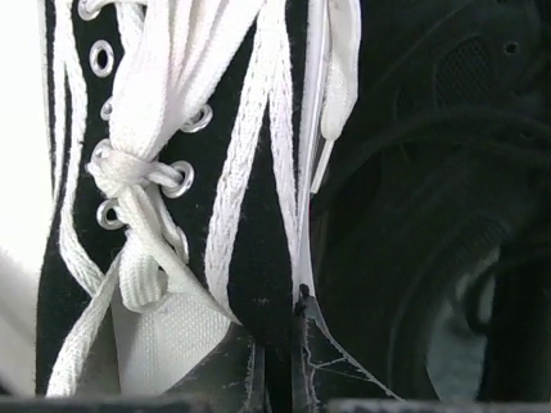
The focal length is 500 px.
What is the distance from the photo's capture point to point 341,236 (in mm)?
161

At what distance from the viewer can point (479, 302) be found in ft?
0.50

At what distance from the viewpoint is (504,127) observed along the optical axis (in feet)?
0.48

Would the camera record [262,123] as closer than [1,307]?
Yes

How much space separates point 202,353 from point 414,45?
4.32 inches

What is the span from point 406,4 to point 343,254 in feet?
0.26

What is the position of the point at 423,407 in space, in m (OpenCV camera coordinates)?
(0.010, 0.014, 0.033)

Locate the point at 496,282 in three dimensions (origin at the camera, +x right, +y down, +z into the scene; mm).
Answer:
(69, 24, 153)

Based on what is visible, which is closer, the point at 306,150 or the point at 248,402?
the point at 248,402

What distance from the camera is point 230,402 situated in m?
0.07

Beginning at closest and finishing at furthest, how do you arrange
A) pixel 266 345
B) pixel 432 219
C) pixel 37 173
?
pixel 266 345 < pixel 432 219 < pixel 37 173

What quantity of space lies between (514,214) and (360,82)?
6.2 cm

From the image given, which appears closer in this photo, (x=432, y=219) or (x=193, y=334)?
(x=193, y=334)

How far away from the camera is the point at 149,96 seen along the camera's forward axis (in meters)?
0.10

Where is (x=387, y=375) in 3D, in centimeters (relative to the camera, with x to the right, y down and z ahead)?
(3.4, 5.2, 14.9)

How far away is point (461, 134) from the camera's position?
14.9 centimetres

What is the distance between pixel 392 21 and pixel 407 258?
2.91 inches

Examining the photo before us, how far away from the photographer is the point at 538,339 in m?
0.16

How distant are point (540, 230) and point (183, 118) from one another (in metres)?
0.11

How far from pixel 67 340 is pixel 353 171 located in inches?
3.79

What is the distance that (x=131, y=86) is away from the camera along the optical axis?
0.350 feet

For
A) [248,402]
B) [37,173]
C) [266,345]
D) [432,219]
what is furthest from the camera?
[37,173]

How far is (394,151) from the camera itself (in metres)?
0.15
